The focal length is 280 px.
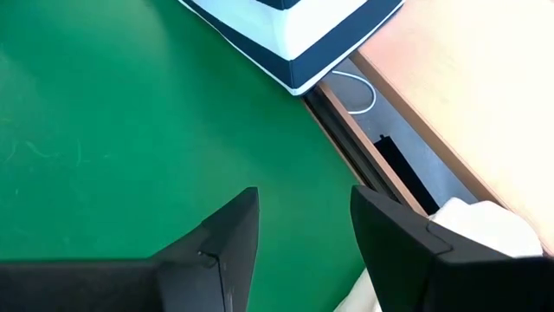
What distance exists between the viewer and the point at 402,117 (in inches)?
14.43

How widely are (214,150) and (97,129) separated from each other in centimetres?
16.3

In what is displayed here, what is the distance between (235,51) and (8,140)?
0.328 m

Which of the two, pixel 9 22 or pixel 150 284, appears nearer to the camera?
pixel 150 284

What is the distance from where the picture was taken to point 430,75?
380 millimetres

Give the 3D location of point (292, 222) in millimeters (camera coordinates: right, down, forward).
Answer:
(17, 78, 331)

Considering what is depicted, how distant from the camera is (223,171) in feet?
1.154

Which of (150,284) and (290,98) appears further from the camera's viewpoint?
(290,98)

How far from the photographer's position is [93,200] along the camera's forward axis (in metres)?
0.339

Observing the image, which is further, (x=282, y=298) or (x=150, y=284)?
(x=282, y=298)

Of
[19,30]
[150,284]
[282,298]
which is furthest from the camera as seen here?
[19,30]

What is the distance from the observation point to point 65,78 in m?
0.399

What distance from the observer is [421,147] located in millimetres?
354

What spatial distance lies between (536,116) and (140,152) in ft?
1.709

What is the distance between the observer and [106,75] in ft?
1.313

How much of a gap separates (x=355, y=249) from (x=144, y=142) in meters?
0.296

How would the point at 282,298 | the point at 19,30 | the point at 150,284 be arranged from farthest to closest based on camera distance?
the point at 19,30, the point at 282,298, the point at 150,284

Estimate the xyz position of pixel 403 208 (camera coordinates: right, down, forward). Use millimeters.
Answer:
(37, 15, 82)

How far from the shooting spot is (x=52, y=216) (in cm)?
33.2

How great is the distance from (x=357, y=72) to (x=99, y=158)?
363mm

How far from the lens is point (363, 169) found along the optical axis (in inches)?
13.32

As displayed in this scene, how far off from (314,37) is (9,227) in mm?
412

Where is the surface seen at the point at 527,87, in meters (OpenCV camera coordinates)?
(0.342, -0.094, 0.378)
